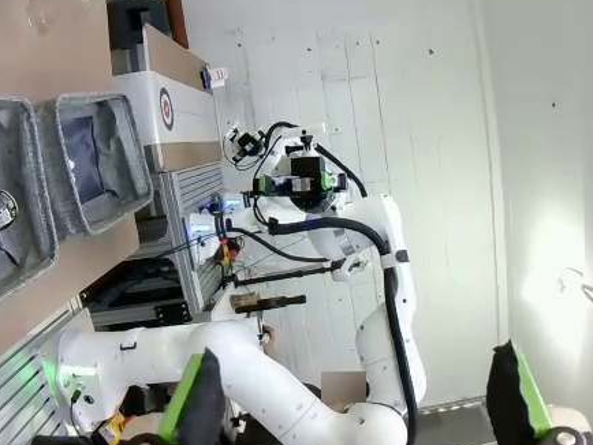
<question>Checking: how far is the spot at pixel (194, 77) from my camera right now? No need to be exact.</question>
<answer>About 255 centimetres.</answer>
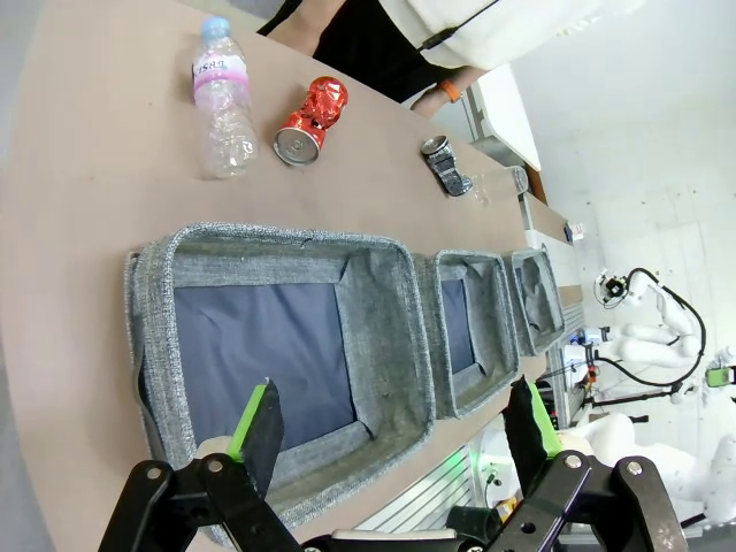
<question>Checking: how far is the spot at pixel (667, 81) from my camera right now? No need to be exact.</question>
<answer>About 232 centimetres.</answer>
